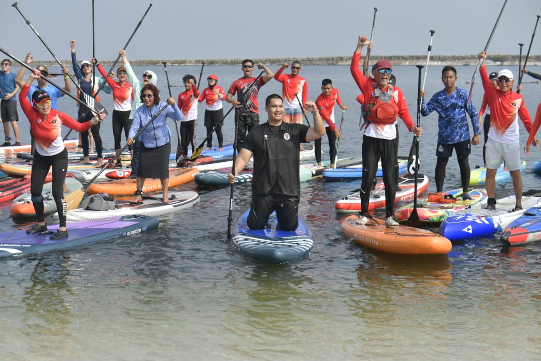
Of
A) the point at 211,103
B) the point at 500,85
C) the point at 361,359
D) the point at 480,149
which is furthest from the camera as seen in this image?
the point at 480,149

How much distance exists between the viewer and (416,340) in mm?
5324

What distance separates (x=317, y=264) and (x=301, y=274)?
42 centimetres

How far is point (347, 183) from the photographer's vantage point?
41.0 ft

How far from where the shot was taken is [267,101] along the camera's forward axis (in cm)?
741

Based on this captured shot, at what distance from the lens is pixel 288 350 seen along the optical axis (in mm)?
5145

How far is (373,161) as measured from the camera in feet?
25.9

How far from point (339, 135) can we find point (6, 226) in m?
6.03

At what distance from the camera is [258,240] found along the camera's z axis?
23.7 ft

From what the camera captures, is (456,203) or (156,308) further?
(456,203)

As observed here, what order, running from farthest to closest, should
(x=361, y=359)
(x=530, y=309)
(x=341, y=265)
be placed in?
(x=341, y=265) → (x=530, y=309) → (x=361, y=359)

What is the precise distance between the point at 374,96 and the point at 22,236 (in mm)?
4783

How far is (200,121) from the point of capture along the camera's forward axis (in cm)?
2766

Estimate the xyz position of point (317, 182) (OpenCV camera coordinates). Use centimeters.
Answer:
(96, 4, 1266)

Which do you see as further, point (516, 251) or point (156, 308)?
point (516, 251)

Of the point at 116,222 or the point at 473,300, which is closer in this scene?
the point at 473,300

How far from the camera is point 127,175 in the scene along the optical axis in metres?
12.1

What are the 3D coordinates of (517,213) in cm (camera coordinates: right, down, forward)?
(349, 46, 877)

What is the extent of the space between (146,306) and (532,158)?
1296 centimetres

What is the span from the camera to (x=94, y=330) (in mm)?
5516

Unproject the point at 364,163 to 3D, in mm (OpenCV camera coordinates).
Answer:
(1203, -223, 7988)

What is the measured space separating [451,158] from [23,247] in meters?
11.6

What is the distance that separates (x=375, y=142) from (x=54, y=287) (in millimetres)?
4155
